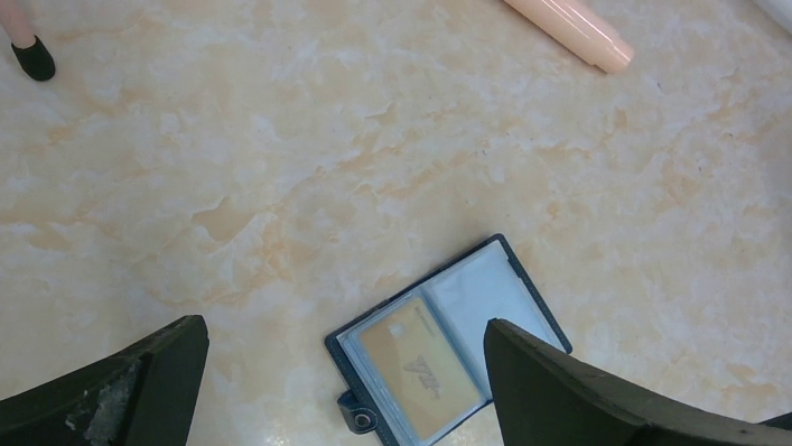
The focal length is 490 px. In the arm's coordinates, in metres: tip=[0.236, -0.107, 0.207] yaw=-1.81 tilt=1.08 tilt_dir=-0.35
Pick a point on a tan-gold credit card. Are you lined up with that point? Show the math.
Tan-gold credit card: at (430, 386)
Spot straight below the gripper: (288, 351)
Offset right in the picture ≈ 0.099 m
Offset up in the picture ≈ -0.024 m
Picture right, in the arm's axes = (cos(yaw), sin(yaw)) = (cos(-1.81), sin(-1.81)) = (-0.237, -0.972)
Picture up, in the arm's axes = (-sin(yaw), cos(yaw)) = (0.972, -0.237)
Move = offset right × picture right + offset up × picture up = 0.099 × (-0.237, -0.972) + (-0.024) × (0.972, -0.237) = (-0.047, -0.091) m
Goal = tip + move = (0.236, -0.107) + (-0.047, -0.091) = (0.189, -0.198) m
Length of the move = √((-0.047)² + (-0.091)²) = 0.102 m
Lined up (within 0.02 m)? 0.102 ≥ 0.02, so no
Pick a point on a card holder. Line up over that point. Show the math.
Card holder: at (408, 355)
Spot straight below the gripper: (288, 351)
Offset right in the picture ≈ 0.082 m
Offset up in the picture ≈ -0.004 m
Picture right, in the arm's axes = (cos(yaw), sin(yaw)) = (cos(-1.81), sin(-1.81)) = (-0.237, -0.972)
Picture up, in the arm's axes = (-sin(yaw), cos(yaw)) = (0.972, -0.237)
Move = offset right × picture right + offset up × picture up = 0.082 × (-0.237, -0.972) + (-0.004) × (0.972, -0.237) = (-0.023, -0.079) m
Goal = tip + move = (0.236, -0.107) + (-0.023, -0.079) = (0.213, -0.186) m
Length of the move = √((-0.023)² + (-0.079)²) = 0.082 m
Already lined up (within 0.02 m)? 0.082 ≥ 0.02, so no
